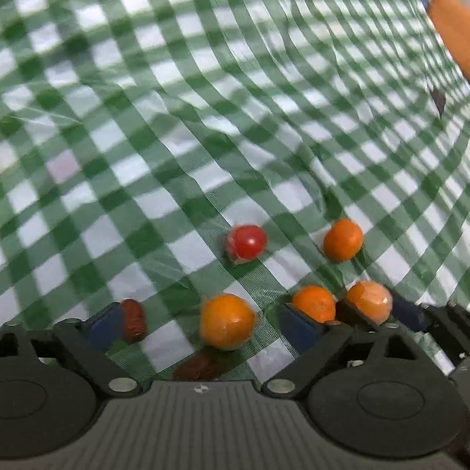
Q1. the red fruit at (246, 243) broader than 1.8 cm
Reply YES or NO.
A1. YES.

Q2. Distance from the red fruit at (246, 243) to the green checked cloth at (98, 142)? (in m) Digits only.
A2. 0.20

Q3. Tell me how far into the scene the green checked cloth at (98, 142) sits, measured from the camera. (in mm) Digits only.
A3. 278

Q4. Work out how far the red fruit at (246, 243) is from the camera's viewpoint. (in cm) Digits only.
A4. 21

